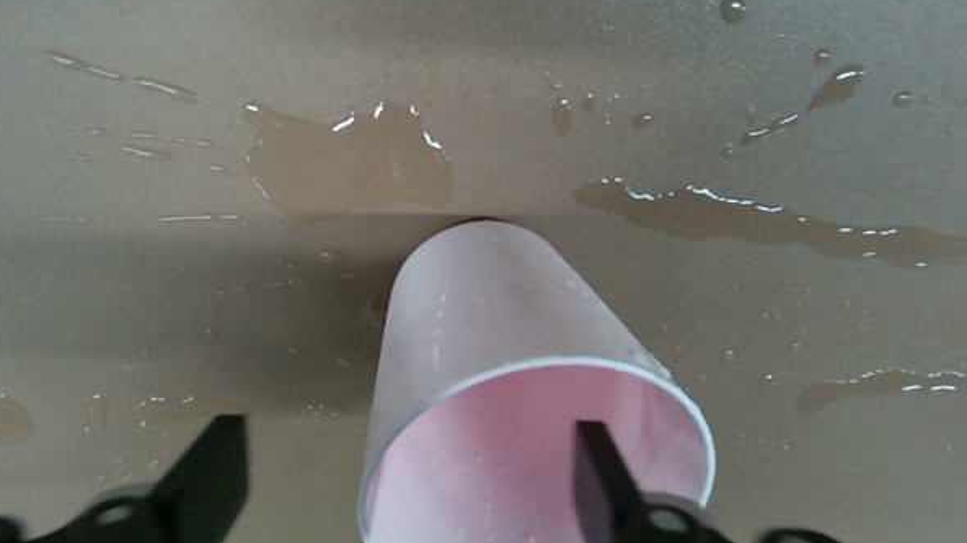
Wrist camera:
Aligning with the cup. Lateral correction? Vertical correction (cm)? No need to be exact.

Move 2 centimeters right and 4 centimeters up.

